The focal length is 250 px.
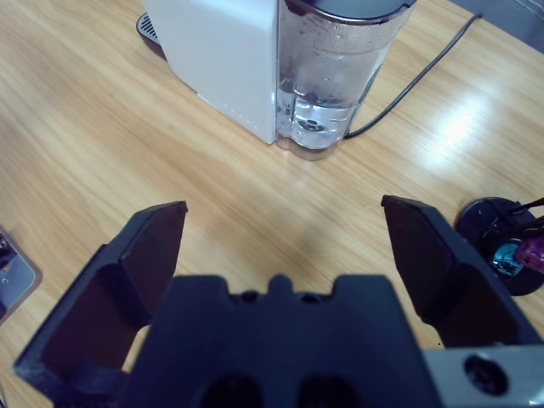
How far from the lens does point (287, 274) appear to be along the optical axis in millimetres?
263

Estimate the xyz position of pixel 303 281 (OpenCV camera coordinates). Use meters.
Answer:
(0.025, 0.068, 0.261)

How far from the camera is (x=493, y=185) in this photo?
305mm

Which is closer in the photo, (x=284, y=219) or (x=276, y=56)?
(x=276, y=56)

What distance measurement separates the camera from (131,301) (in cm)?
7.8

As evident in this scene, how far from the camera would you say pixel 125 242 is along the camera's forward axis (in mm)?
77

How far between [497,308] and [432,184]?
281 millimetres

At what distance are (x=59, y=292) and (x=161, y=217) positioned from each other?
0.248m

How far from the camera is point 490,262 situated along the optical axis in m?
0.252

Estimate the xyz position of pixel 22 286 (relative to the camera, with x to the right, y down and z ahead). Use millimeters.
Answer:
(-255, 70, 243)

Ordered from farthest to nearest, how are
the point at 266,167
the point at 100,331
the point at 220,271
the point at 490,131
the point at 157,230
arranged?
the point at 490,131, the point at 266,167, the point at 220,271, the point at 157,230, the point at 100,331

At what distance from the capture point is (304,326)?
4.8 cm

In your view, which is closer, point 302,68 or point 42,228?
point 302,68

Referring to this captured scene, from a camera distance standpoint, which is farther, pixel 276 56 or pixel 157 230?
pixel 276 56

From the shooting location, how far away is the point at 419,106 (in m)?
0.340

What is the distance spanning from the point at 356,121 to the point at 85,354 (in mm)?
344

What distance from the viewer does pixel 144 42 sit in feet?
1.191

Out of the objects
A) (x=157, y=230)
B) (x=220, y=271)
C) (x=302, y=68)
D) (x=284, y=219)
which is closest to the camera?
(x=157, y=230)

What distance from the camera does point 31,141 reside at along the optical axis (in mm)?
305

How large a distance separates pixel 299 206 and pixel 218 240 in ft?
0.322

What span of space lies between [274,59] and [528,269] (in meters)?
0.329

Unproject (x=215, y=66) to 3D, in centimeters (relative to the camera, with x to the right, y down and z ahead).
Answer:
(-6.5, -15.3, 25.7)

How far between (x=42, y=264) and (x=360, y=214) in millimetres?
345
